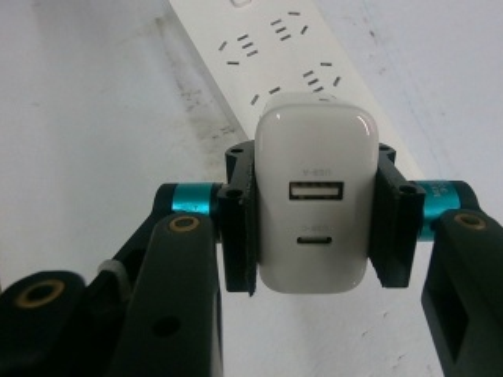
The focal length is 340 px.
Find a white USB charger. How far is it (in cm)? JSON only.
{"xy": [313, 204], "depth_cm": 9.3}
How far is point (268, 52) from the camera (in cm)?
22.3
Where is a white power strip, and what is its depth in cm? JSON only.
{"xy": [285, 54], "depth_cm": 22.4}
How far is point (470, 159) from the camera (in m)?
0.256
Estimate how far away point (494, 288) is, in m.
0.056
